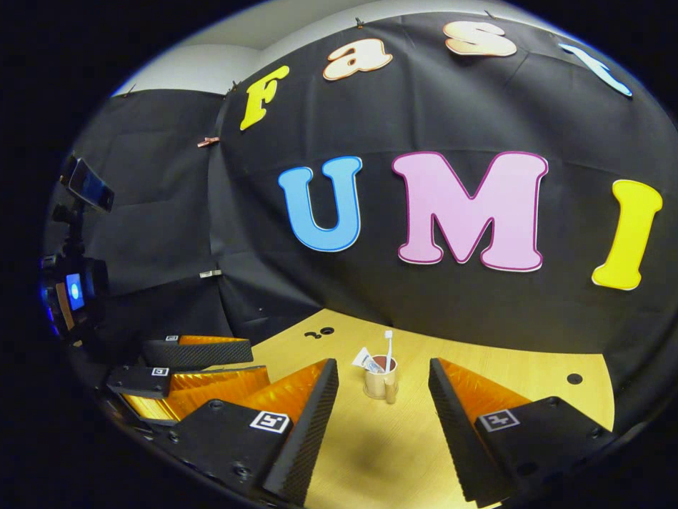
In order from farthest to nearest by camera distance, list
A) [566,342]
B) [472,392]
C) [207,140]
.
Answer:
[207,140] → [566,342] → [472,392]

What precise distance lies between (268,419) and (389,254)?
1.873 feet

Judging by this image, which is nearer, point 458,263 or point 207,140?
point 458,263

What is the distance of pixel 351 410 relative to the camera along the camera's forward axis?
41.4 centimetres

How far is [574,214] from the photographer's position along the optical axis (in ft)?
0.930

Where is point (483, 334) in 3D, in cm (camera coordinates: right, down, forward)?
(40.8, 26.5, 53.0)

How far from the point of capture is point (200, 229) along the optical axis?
0.924 m

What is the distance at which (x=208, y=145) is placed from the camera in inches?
33.31

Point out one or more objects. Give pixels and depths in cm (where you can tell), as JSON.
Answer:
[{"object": "tan handled cup", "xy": [378, 382], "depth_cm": 41.9}, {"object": "white toothbrush", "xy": [389, 348]}, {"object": "wooden desktop", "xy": [495, 373], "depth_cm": 42.1}]

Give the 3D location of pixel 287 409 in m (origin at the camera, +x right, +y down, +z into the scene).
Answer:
(-0.029, 0.082, 0.084)

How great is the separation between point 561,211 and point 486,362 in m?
0.495

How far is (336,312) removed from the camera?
96.9cm

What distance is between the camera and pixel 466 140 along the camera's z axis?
1.278 feet

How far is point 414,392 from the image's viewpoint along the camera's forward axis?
17.40 inches

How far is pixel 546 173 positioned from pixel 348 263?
61.6cm

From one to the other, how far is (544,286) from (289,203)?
787 millimetres

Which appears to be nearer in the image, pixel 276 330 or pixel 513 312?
pixel 513 312

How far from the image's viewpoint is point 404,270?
1.965ft
